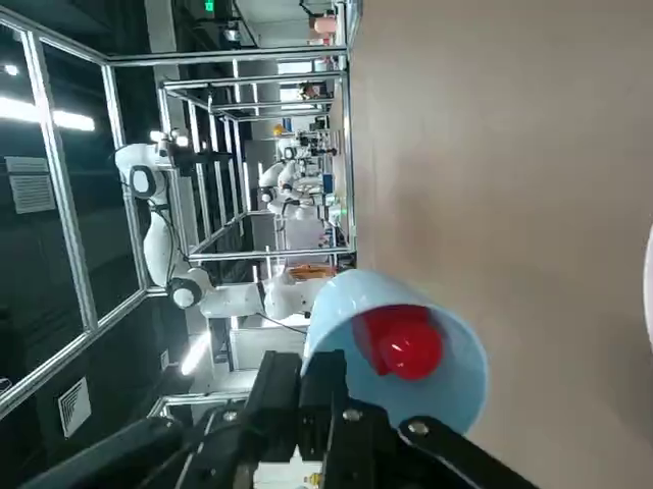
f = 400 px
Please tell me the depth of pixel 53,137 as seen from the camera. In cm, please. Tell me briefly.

Looking through the camera, pixel 53,137 is about 146.2cm away.

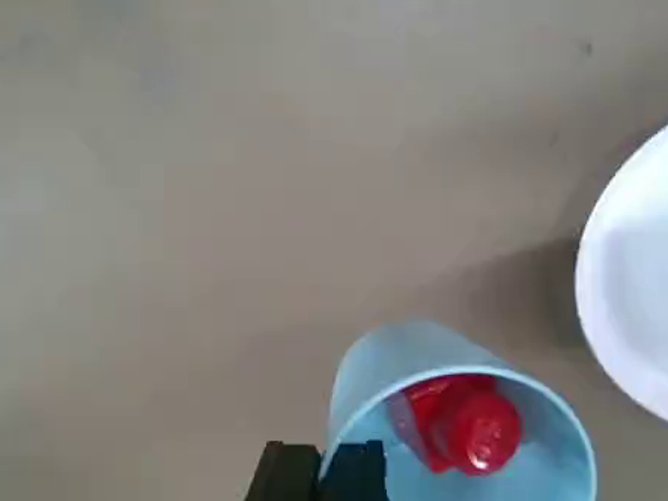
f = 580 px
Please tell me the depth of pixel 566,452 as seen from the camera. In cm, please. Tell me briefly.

Looking through the camera, pixel 566,452 is about 15.4cm away.

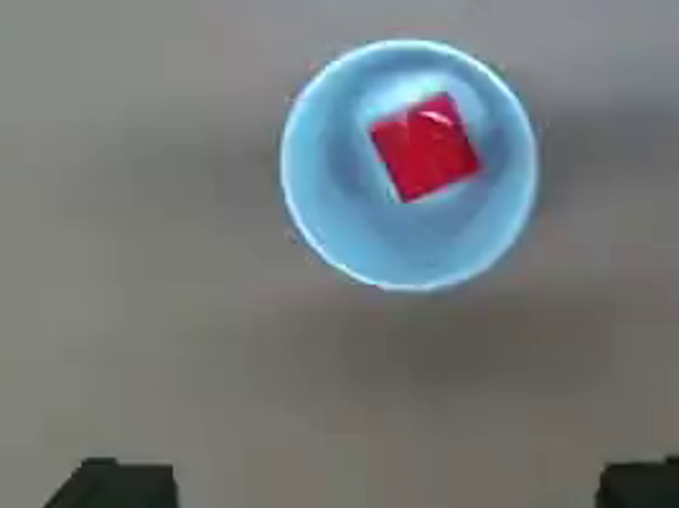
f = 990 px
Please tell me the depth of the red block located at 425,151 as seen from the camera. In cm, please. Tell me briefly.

Looking through the camera, the red block located at 425,151 is about 33.4cm away.

